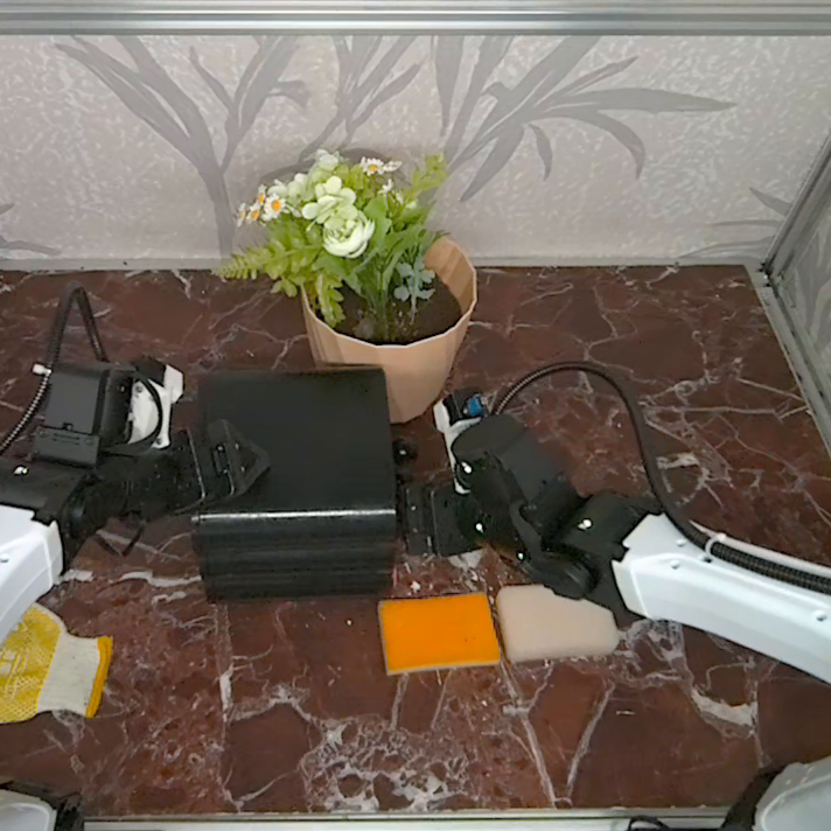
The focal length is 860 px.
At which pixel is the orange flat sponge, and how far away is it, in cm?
(432, 633), 88.7 cm
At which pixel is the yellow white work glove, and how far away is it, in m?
(40, 668), 0.864 m
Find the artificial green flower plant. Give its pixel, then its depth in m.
(357, 237), 0.837 m
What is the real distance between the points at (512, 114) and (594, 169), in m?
0.15
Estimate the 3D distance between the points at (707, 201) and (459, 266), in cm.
44.1
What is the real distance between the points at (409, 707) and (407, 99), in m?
0.70
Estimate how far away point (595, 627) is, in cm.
89.0
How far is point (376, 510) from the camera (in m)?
0.78
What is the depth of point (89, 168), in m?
1.15
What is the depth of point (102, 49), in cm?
101.1
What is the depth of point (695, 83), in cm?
106.0
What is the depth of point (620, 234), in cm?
124.3
